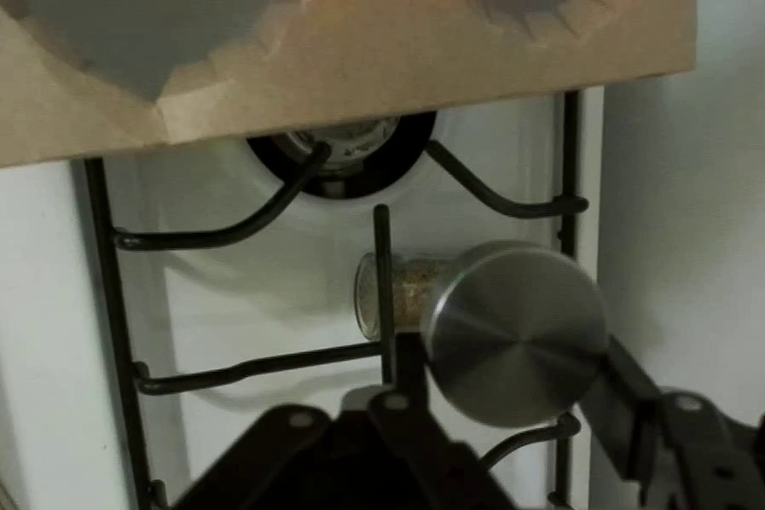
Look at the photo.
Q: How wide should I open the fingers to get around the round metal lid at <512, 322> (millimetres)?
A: 44 mm or so.
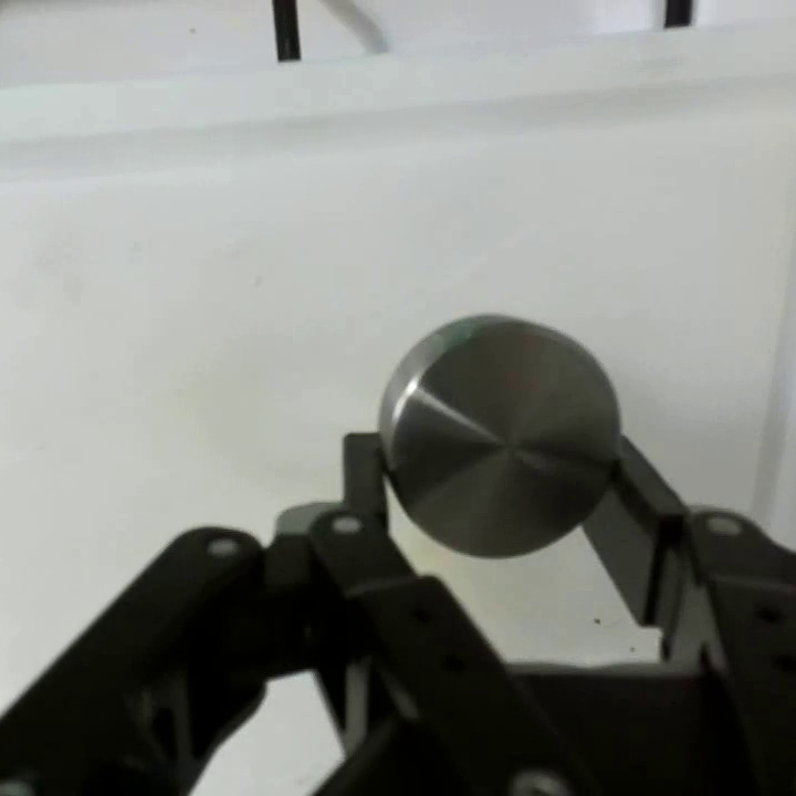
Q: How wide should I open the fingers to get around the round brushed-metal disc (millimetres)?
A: 46 mm or so.
